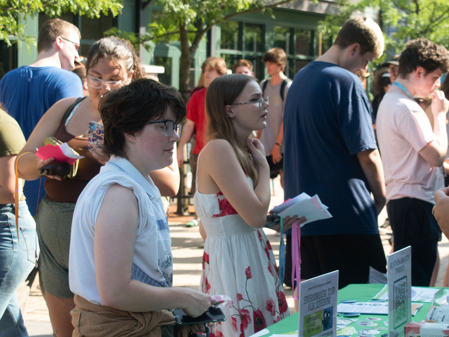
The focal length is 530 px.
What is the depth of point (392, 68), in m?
6.414
